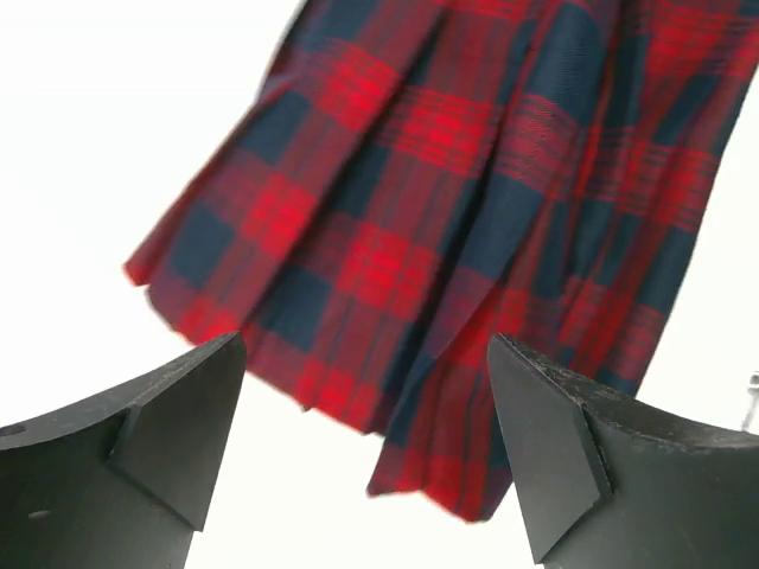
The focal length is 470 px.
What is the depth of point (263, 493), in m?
0.33
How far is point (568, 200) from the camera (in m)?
0.21
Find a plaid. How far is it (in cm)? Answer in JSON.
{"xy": [446, 174], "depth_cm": 23.9}
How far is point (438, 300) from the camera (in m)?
0.24
